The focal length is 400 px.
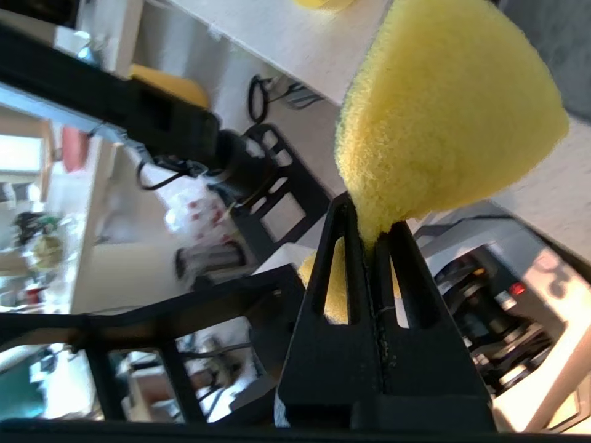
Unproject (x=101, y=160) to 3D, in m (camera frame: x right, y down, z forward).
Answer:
(-0.614, -0.192, 1.309)

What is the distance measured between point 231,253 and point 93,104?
1.498 meters

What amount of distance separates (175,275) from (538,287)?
1.620 meters

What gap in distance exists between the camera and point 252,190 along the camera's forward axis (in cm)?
60.0

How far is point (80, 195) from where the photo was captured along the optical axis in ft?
4.612

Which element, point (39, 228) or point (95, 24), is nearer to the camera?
point (95, 24)

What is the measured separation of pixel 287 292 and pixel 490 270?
0.826 m

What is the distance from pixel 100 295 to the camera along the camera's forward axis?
5.207ft

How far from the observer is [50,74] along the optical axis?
1.337ft

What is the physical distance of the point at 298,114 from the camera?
5.576 feet

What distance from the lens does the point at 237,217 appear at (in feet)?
2.105

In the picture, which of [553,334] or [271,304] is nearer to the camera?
[271,304]

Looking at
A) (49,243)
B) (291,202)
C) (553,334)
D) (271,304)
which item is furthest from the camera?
(49,243)

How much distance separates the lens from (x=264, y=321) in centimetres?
28.2

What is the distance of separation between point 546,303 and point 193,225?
5.235ft

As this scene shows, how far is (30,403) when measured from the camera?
361.0 centimetres

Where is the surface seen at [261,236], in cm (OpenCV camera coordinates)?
(-5.0, 2.3, 61.2)

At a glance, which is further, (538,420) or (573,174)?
(538,420)

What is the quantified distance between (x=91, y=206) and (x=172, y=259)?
2.458ft

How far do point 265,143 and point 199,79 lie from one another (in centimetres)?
173.6

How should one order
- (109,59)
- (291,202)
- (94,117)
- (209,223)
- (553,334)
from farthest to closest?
(209,223)
(109,59)
(553,334)
(291,202)
(94,117)

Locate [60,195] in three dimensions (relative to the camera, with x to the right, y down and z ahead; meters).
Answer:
(-0.885, -0.098, 1.564)

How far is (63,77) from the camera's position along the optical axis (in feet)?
1.363
